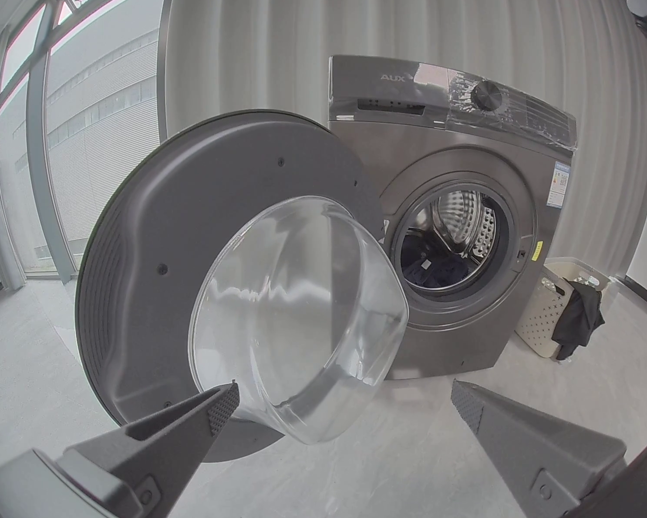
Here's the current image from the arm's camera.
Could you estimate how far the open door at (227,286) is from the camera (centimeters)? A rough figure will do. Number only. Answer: 18
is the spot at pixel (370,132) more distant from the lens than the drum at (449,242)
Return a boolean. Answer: False
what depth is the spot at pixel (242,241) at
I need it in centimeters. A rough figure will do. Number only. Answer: 18
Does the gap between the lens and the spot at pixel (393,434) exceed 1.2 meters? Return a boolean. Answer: False
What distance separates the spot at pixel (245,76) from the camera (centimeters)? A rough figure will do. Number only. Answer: 72
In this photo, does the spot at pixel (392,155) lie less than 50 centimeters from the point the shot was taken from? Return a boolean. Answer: True
